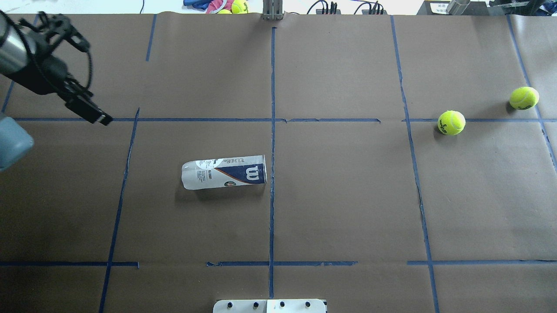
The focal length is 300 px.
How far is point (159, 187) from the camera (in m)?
0.824
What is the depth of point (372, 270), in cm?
75.4
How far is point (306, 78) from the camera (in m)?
0.949
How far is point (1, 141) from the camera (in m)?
0.427
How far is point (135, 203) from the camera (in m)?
0.803
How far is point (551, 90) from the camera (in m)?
0.936
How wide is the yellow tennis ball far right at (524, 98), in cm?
6.6
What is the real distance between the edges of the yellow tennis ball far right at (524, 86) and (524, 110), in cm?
6.8
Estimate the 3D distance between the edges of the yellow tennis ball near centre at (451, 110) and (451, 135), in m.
0.068
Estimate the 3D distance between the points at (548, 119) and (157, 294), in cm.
118.6
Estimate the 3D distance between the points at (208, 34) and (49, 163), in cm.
60.6
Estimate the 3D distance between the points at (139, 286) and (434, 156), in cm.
84.6
